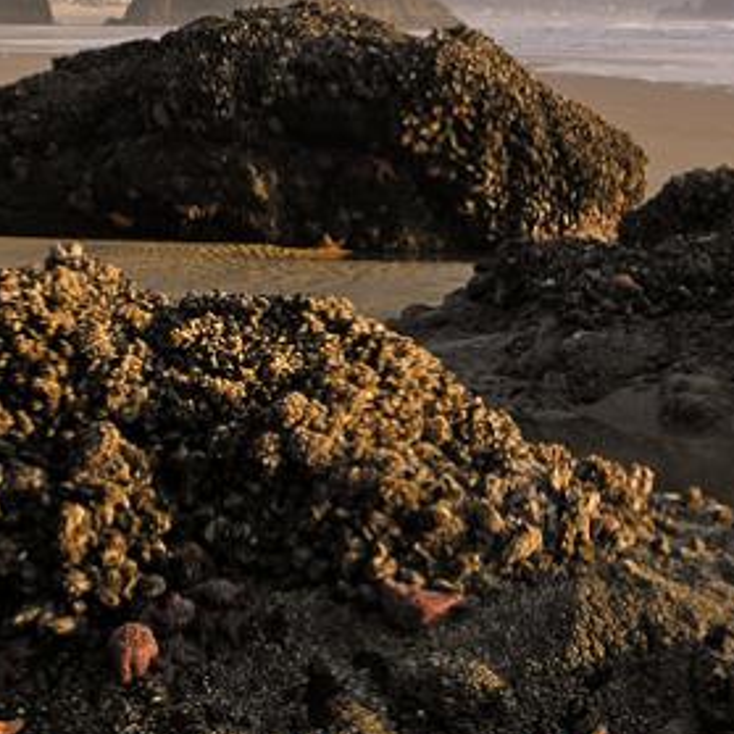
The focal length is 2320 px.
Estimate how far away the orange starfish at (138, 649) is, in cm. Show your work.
Edge pixels: (134, 621), (134, 684)
Physical size ≈ 14.0 cm
Apparent size = 684 − 621 = 63 px
Depth = focal length × physical size ÷ apparent size = 2320 × 14.0 ÷ 63 = 515.6 cm
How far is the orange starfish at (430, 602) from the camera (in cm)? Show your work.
Edge pixels: (381, 592), (468, 604)
Physical size ≈ 19.8 cm
Apparent size = √((468 − 381)² + (604 − 592)²) = 88 px
Depth = focal length × physical size ÷ apparent size = 2320 × 19.8 ÷ 88 = 522.0 cm
